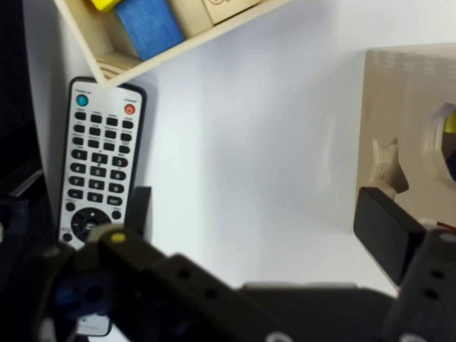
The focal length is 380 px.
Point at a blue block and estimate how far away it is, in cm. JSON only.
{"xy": [148, 21], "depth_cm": 23.2}
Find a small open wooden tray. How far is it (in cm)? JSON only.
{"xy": [220, 28], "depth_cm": 19.5}
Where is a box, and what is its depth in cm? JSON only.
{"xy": [411, 89], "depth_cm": 19.1}
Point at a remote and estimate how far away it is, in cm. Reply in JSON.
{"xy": [101, 161], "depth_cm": 25.7}
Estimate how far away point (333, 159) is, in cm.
27.5
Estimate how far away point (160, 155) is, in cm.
27.8
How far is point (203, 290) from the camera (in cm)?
8.6
